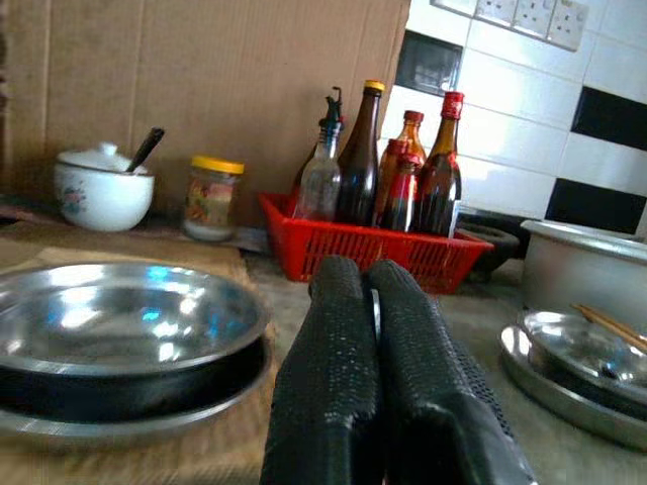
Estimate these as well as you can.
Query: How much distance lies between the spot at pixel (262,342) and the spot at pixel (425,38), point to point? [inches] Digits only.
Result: 24.8
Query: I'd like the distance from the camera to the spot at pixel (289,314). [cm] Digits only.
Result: 39.3
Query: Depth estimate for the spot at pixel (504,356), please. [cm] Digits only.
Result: 35.2
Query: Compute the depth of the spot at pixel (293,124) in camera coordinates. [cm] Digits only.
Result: 64.7
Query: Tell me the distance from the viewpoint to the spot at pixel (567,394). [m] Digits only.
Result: 0.284
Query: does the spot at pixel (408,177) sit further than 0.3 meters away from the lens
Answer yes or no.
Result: yes
